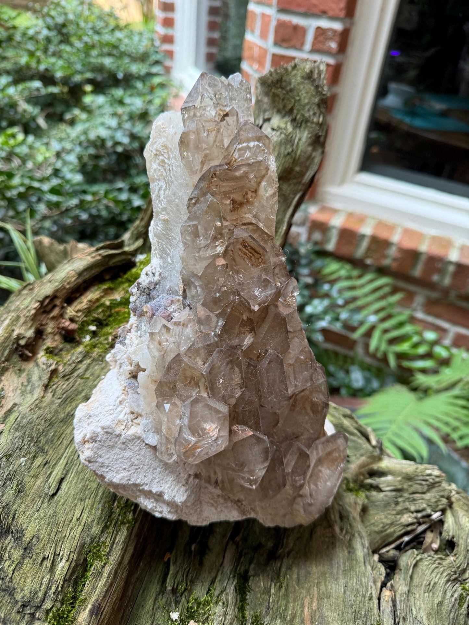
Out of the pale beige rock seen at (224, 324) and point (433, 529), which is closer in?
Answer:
pale beige rock seen at (224, 324)
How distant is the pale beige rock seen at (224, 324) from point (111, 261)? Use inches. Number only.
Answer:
6.4
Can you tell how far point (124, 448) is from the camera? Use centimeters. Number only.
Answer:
33.8
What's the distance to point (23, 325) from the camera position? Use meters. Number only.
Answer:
0.403
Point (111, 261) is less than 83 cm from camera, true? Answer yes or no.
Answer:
Yes.
